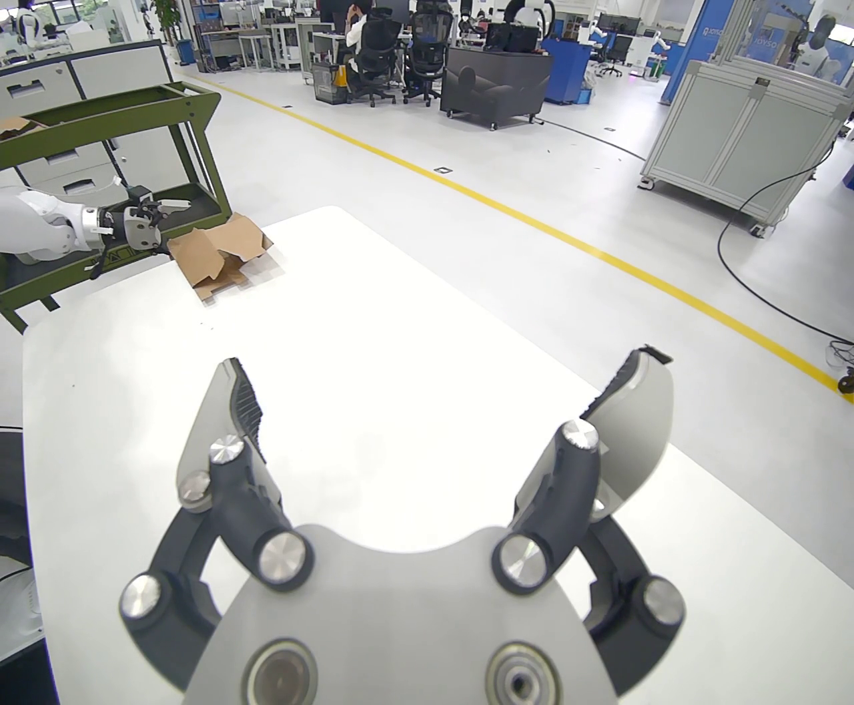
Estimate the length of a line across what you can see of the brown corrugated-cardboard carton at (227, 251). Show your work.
True size ~ 14.5 cm
Endpoints: (182, 272), (264, 235)
Size in pixels = sqrt((264 - 182)**2 + (272 - 235)**2) = 90 px
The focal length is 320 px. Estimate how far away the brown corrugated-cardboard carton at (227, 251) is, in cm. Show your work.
Depth = focal length * true size / size in pixels = 320 * 14.5 / 90 = 51.6 cm
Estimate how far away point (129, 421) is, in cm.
37.5
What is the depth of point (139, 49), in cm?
116.5
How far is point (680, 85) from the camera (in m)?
1.919
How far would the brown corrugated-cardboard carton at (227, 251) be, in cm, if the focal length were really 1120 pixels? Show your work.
Depth = focal length * true size / size in pixels = 1120 * 14.5 / 90 = 180.4 cm
